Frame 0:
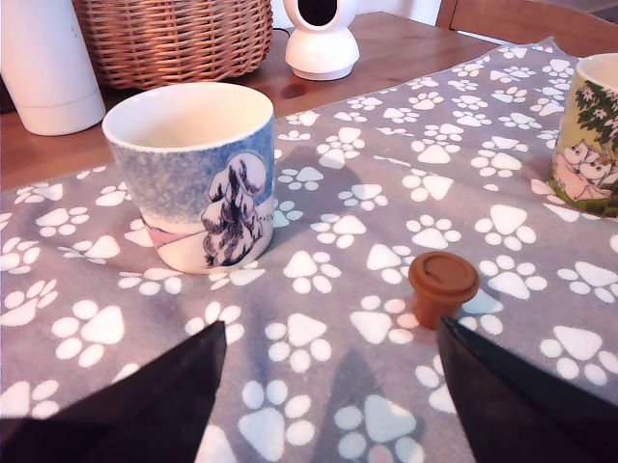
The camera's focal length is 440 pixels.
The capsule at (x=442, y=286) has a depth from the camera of 185 millimetres.
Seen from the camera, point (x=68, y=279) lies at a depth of 228 millimetres.
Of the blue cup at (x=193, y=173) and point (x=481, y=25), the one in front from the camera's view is the blue cup at (x=193, y=173).
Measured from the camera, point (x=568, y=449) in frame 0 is 73 millimetres away.
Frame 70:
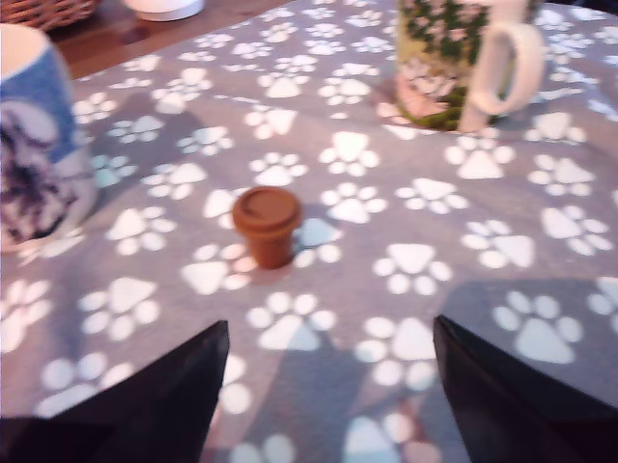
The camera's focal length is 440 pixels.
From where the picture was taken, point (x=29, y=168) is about 184 millimetres away.
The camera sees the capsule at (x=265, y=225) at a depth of 172 millimetres.
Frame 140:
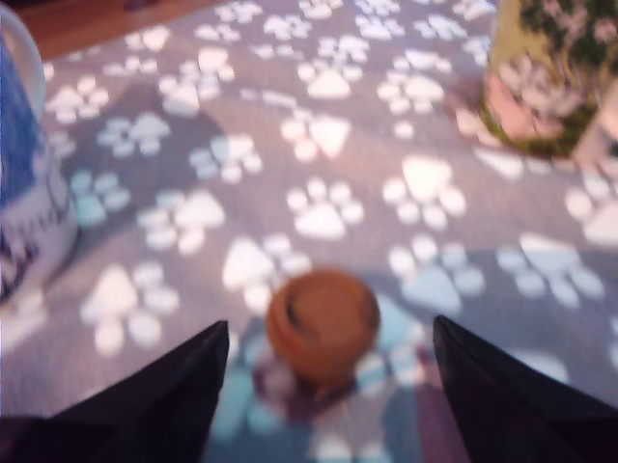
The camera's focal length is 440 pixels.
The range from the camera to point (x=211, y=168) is 191 millimetres.
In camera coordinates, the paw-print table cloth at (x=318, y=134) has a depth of 195 millimetres.
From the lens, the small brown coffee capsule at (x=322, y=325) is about 110 millimetres away.
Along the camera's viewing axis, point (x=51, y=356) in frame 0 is 197 millimetres out.
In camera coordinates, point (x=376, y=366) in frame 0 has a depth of 191 millimetres.
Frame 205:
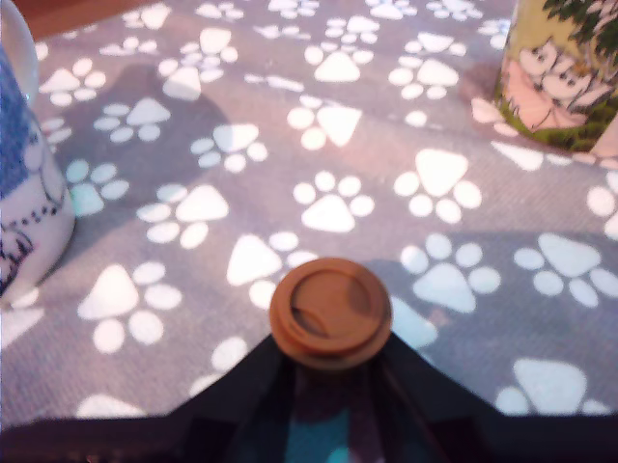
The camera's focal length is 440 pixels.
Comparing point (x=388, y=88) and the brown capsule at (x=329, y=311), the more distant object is point (x=388, y=88).
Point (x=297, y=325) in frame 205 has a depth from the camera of 100 millimetres.
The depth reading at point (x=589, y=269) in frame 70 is 190 millimetres.
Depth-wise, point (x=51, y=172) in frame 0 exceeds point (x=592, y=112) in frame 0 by 76 millimetres.
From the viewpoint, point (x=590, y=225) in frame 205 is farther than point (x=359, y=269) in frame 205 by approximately 50 millimetres.
